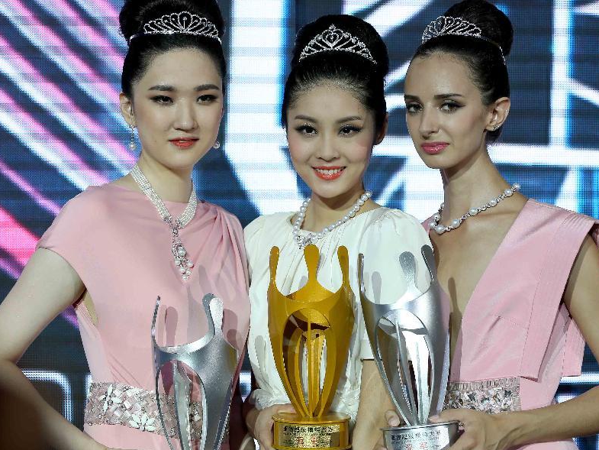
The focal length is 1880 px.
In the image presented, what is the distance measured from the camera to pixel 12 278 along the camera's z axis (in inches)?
269

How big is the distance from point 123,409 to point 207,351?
0.44 m

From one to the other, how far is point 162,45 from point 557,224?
1024mm

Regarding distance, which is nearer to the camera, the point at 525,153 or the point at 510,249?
the point at 510,249

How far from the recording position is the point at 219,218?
4.70 meters

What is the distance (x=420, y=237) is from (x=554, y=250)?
349 mm

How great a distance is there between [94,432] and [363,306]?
703mm

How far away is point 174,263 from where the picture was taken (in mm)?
4315

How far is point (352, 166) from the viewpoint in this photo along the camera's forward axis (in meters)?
4.38

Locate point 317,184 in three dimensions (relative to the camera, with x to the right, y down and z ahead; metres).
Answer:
(0.04, -0.09, 4.39)

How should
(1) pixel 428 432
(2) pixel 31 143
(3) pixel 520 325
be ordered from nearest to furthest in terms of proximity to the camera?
(1) pixel 428 432 → (3) pixel 520 325 → (2) pixel 31 143

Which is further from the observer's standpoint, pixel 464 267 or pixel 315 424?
pixel 464 267

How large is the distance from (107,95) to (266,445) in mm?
3066

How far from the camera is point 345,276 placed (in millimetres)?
4014

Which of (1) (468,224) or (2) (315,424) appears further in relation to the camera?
(1) (468,224)

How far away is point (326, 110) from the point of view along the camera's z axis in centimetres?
436

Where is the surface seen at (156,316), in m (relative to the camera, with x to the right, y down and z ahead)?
(-0.29, 0.19, 3.80)

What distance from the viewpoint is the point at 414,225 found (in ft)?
14.0

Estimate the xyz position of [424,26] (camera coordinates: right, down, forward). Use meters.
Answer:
(0.47, -0.75, 7.09)

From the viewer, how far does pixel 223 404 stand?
3.80 m

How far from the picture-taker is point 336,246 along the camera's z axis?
436 cm

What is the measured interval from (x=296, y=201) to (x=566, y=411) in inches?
115

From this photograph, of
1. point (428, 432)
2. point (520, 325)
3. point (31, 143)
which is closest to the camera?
point (428, 432)
